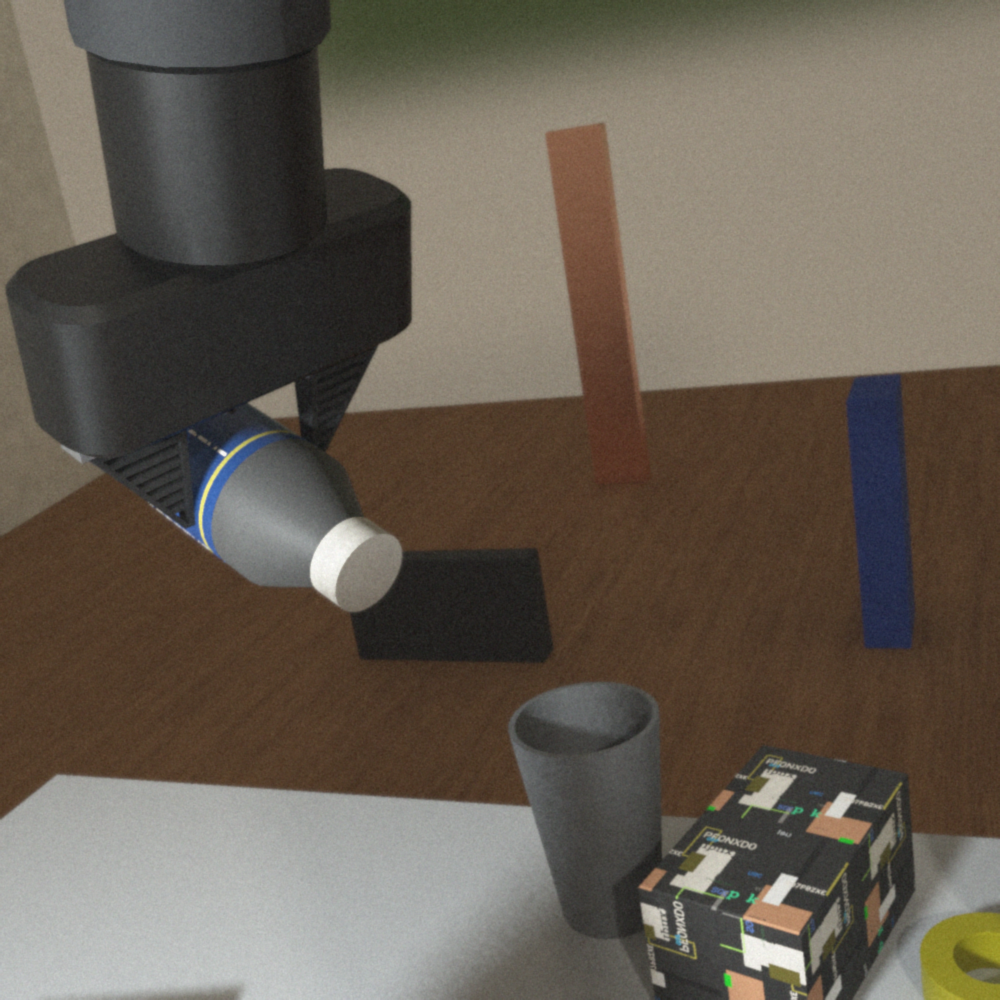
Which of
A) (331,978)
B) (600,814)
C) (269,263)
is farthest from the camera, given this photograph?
(331,978)

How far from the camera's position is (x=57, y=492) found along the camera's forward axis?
4.865m

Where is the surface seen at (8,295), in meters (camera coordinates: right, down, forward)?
(-0.142, -0.059, 0.342)

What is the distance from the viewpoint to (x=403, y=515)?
3.918 m

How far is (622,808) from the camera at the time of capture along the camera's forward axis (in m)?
0.547

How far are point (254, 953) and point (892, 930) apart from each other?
0.316 m

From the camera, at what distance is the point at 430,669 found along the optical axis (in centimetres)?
275.7

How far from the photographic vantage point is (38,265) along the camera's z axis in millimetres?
350

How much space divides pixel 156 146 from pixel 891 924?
45.8 centimetres

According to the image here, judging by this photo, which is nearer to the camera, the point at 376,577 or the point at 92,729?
the point at 376,577

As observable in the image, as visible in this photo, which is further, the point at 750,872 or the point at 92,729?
the point at 92,729

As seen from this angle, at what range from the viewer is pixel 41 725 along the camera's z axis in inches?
110.74

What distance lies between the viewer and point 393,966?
582 millimetres

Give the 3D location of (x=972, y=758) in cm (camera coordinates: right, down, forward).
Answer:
(82.1, 44.9, 205.8)

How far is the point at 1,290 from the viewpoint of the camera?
4.630 m

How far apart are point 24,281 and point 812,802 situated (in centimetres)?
39.9

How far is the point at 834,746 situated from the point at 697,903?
1.782 meters
